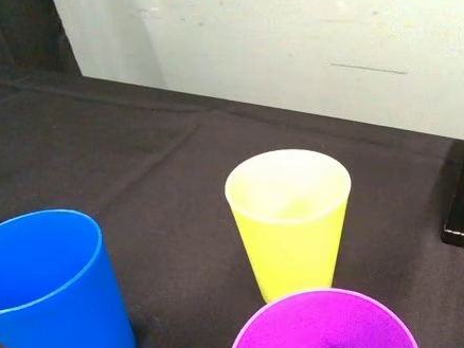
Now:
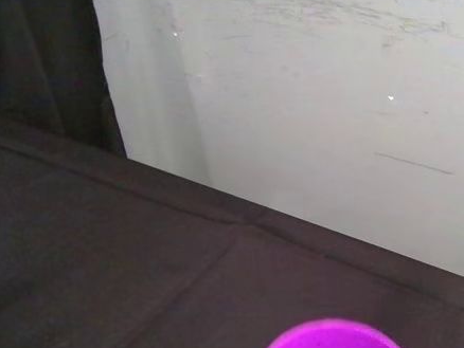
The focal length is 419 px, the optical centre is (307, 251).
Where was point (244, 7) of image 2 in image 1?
out of view
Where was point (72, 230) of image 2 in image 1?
[44, 132]
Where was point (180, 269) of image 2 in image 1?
[152, 149]
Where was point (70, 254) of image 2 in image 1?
[45, 149]
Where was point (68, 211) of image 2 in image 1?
[37, 119]
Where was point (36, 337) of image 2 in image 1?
[22, 208]
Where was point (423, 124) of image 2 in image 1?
[373, 25]
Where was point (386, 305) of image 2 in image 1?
[345, 155]
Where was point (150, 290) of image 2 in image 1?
[126, 166]
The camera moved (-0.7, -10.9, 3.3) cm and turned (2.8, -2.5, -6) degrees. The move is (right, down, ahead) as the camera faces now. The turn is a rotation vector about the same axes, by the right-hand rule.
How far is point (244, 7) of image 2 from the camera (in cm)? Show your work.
Same point in image 1: out of view, so can't triangulate
Estimated depth ≈ 61.9 cm
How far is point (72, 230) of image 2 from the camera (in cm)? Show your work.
Same point in image 1: (44, 132)
Lens distortion: small
Without the rotation = (44, 132) rotated by (-2.8, 2.5, 6) degrees = (84, 132)
Parallax in y = 132 - 230 = -98 px
Pixels from centre = 132 - 251 = -119 px
Depth = (focal length × move down - pixels from centre × move ahead) / parallax = (419 × (-10.9) - (-119) × 3.3) / (-98) = (-4567.1 - (-392.7)) / (-98) = -4174.4 / (-98) = 42.6 cm
